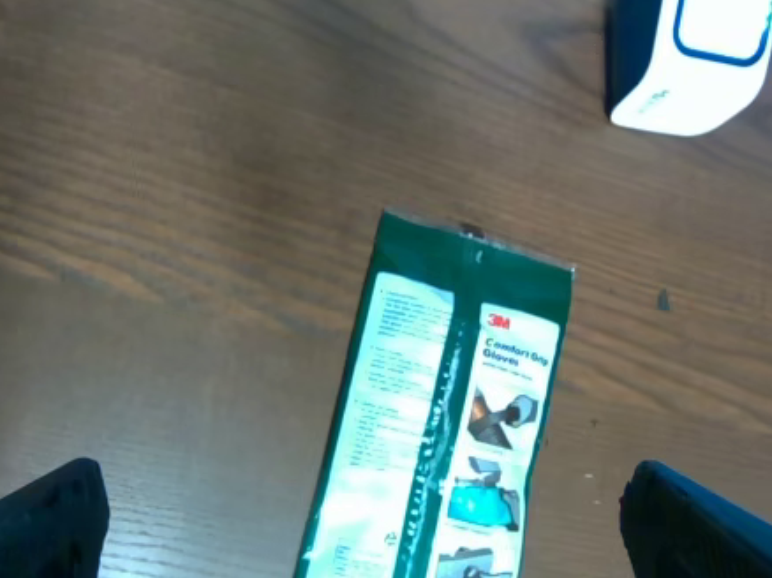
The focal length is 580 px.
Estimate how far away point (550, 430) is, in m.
0.382
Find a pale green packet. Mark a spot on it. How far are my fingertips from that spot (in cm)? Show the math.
Where the fingertips would meet: pixel (354, 492), depth ≈ 9.5 cm
Pale green packet: pixel (413, 541), depth ≈ 33.8 cm
Ahead = object depth − fingertip depth = 33.8 − 9.5 = 24.3 cm
Right of the fingertips ≈ 3.2 cm
Down from the fingertips ≈ 11.5 cm
Straight-line distance = √(ahead² + right² + down²) = √(24.3² + 3.2² + 11.5²) = 27.1 cm
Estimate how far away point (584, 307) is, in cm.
40.1
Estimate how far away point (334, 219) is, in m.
0.369
